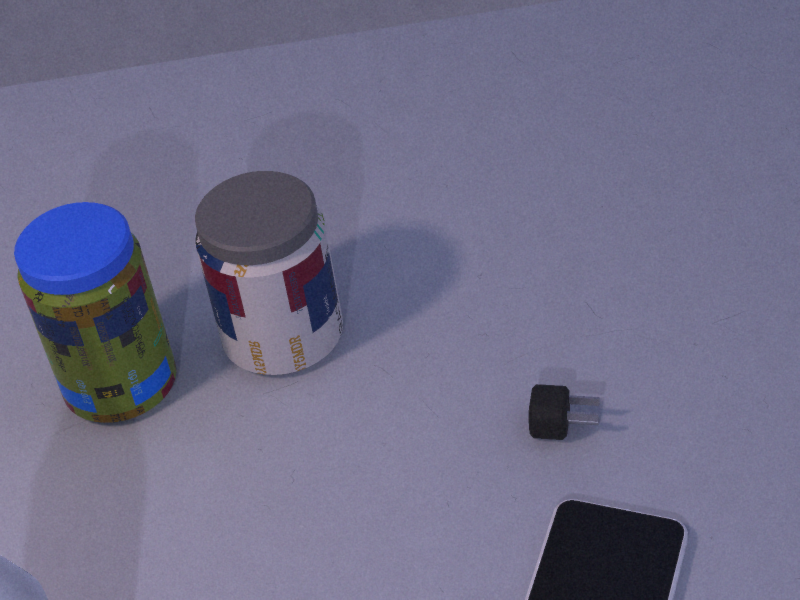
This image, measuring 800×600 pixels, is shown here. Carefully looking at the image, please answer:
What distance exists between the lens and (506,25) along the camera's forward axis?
1237mm

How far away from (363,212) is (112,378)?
0.797 ft

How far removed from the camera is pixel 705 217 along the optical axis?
1048mm

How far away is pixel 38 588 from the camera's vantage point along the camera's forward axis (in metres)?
0.703

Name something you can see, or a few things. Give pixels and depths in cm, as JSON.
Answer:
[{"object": "jar", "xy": [268, 272], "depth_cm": 91.5}]

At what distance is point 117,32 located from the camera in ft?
9.685

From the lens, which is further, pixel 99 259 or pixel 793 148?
pixel 793 148

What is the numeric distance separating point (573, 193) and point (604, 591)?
1.126ft

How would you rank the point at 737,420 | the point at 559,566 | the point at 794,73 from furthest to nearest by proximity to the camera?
1. the point at 794,73
2. the point at 737,420
3. the point at 559,566

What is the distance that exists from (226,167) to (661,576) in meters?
0.483

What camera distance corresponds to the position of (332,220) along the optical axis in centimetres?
108.6

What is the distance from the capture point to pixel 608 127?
3.704 ft

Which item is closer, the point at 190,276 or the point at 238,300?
the point at 238,300

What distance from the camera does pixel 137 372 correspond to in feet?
3.085

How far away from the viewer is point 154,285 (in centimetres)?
105.7

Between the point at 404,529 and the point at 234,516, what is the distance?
10.3 cm

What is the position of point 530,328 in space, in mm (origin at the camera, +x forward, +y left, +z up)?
(989, -85, -19)

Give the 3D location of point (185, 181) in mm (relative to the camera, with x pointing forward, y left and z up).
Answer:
(1135, 160, 88)
